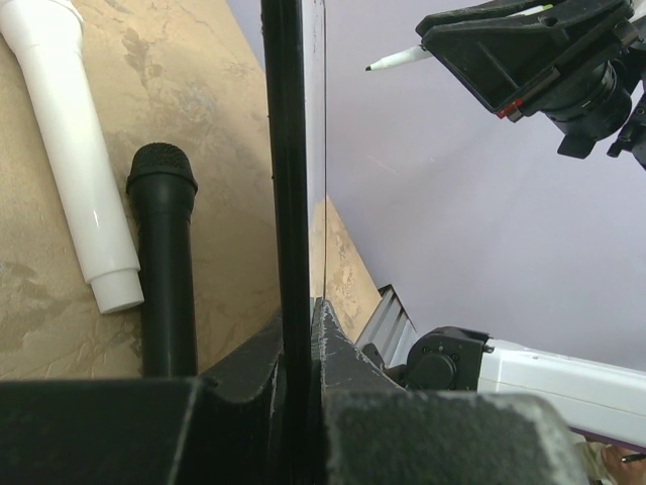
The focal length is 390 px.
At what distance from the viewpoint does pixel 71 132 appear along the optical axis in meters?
0.24

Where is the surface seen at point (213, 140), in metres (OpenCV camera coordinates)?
(-0.126, -0.114, 0.427)

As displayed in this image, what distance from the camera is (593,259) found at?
23.19 inches

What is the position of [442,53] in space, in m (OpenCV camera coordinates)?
(0.077, -0.132, 0.267)

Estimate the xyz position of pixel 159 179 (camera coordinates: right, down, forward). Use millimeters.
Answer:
(-118, -46, 273)

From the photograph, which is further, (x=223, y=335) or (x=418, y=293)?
(x=418, y=293)

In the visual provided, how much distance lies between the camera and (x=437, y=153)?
624 millimetres

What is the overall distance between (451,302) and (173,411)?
687mm

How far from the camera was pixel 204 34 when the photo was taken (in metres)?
0.51

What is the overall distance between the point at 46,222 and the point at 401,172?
0.52m

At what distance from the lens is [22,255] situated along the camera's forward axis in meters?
0.21

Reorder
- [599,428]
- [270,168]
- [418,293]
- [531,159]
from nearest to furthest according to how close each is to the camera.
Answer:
[599,428]
[270,168]
[531,159]
[418,293]

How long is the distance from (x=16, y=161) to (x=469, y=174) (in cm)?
56.2

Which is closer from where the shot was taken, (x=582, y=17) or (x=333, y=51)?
(x=582, y=17)

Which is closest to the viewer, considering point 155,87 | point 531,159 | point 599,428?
point 599,428

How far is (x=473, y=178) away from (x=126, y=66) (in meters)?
0.49

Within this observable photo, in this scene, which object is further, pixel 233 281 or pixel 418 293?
pixel 418 293

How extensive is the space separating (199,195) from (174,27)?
233mm

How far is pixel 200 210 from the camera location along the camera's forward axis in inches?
14.17

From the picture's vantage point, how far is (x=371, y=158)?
659mm

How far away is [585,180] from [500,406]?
644mm

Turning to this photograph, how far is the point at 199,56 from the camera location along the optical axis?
1.569ft

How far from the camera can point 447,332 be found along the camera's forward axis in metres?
0.39
